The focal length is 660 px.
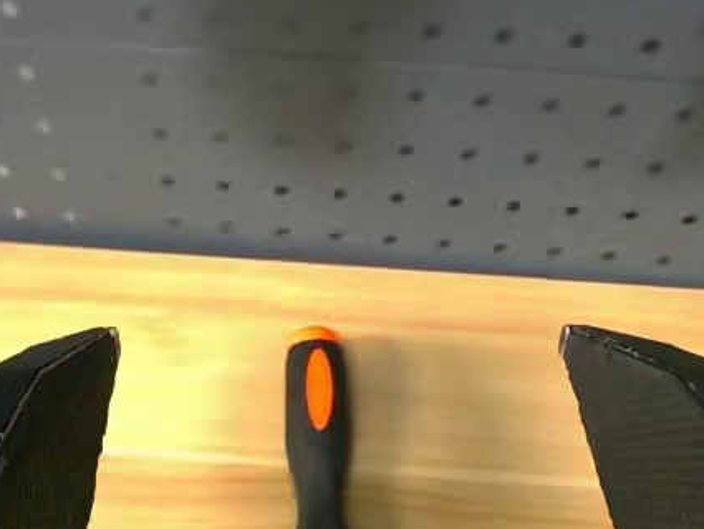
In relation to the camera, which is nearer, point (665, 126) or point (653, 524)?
point (653, 524)

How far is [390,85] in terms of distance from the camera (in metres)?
0.245

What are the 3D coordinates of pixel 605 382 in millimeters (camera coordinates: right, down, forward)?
(36, 17, 96)

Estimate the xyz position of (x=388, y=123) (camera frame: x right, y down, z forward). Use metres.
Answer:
(0.013, -0.054, 0.256)

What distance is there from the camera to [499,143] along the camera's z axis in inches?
10.35

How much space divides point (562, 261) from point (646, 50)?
102 mm

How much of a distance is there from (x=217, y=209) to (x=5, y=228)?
10.5 cm

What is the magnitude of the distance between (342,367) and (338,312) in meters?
0.043

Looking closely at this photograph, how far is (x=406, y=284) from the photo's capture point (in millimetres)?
297

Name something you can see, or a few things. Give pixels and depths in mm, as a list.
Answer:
- pegboard [448,138]: 261 mm
- screwdriver [318,435]: 221 mm

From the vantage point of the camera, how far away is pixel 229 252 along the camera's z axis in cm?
30.5

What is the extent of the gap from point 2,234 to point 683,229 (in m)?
0.308

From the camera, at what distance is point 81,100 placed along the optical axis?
0.249m

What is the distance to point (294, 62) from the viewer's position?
237 millimetres

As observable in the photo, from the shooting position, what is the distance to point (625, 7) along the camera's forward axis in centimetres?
22.5

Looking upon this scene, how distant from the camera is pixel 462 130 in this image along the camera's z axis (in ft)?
0.848

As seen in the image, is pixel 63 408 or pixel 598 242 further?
pixel 598 242

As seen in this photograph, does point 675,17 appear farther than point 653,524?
Yes
